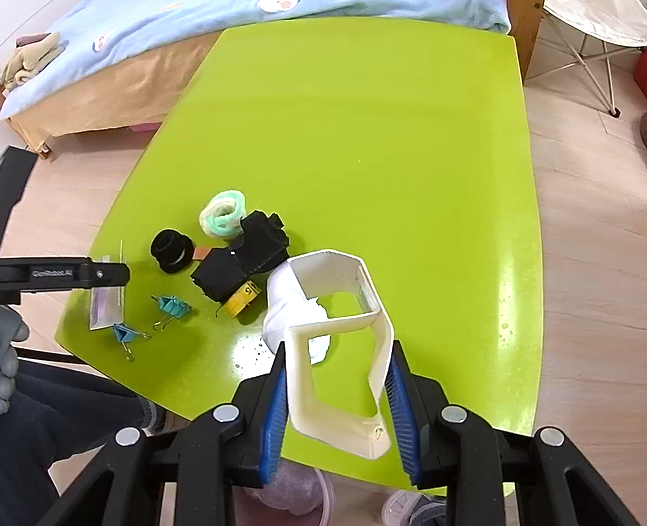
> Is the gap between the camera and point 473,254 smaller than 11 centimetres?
No.
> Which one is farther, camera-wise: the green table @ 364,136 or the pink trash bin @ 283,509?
pink trash bin
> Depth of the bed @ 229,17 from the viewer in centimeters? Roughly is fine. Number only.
49
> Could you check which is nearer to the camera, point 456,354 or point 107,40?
point 456,354
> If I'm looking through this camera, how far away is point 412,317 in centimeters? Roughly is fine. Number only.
23
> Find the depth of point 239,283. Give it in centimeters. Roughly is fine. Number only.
23
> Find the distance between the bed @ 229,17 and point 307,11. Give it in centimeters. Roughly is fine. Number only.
16
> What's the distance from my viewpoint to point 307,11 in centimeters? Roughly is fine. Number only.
45
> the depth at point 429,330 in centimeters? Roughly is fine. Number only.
22
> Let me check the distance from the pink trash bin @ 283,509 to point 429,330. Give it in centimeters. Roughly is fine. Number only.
47
